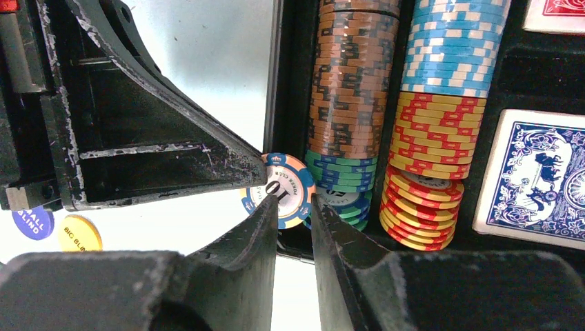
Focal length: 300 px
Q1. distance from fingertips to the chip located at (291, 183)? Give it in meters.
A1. About 0.01 m.

